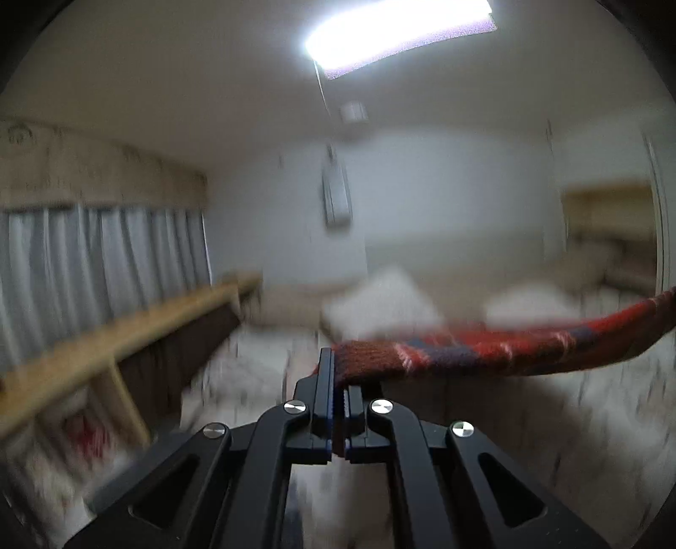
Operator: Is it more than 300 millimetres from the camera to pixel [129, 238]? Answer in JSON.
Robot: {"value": true}
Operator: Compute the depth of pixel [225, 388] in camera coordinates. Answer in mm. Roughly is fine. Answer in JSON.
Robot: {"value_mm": 666}
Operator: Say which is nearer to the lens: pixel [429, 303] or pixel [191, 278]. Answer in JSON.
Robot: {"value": "pixel [429, 303]"}
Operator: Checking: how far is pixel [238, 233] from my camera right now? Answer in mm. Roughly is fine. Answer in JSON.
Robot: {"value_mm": 1338}
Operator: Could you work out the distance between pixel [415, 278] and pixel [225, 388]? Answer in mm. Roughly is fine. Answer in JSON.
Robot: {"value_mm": 973}
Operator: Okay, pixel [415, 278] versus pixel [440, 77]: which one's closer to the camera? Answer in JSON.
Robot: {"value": "pixel [440, 77]"}
